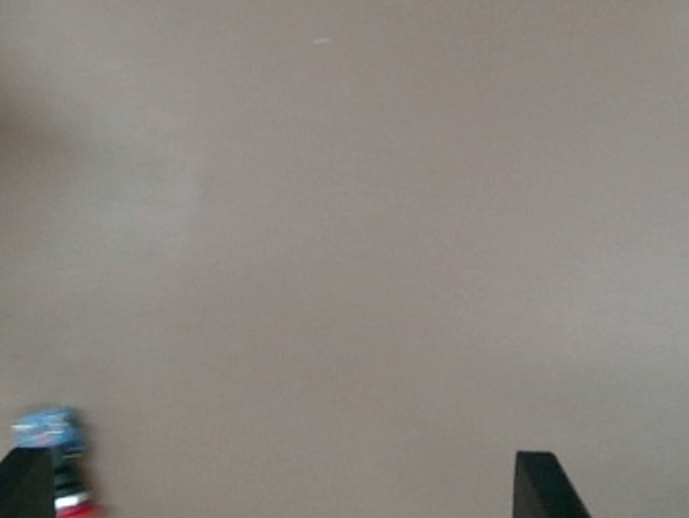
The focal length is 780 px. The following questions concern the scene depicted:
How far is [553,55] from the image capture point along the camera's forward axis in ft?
1.843

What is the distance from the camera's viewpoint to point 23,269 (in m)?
0.563

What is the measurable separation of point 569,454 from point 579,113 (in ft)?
0.791

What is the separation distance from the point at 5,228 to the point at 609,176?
43.9cm

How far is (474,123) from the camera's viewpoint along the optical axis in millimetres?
562

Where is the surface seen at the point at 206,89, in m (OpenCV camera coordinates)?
(-0.101, -0.124, 0.565)

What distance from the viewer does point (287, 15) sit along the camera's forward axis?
0.565m

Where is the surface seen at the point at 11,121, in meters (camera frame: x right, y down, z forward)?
(-0.246, -0.101, 0.566)

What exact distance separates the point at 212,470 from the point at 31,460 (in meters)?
0.430

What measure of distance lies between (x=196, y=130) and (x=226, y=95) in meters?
0.033

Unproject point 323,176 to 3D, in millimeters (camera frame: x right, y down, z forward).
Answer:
(-15, -60, 562)

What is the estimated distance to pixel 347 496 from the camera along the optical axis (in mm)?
557

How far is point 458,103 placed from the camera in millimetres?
562

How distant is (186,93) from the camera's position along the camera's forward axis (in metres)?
0.565

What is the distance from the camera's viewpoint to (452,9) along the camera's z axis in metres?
0.563

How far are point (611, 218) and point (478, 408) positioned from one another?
0.164 m

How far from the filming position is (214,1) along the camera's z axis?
566mm

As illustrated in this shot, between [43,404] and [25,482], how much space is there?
45.5 centimetres
